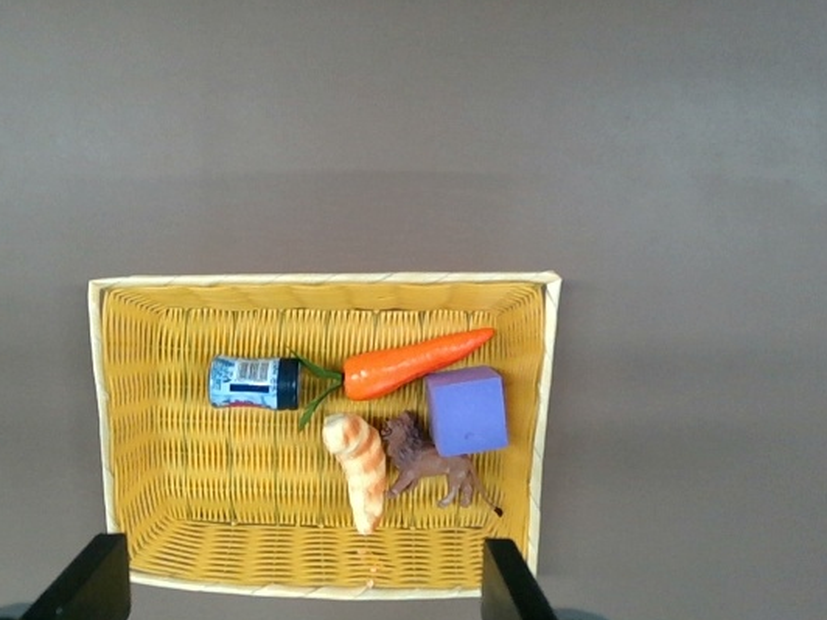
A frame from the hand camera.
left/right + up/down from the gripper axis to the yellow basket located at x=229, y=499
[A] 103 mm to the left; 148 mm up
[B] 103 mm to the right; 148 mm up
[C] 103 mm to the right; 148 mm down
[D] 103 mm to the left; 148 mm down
[D] 103 mm to the left; 148 mm down
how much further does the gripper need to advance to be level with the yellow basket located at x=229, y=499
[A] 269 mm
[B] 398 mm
[B] 398 mm
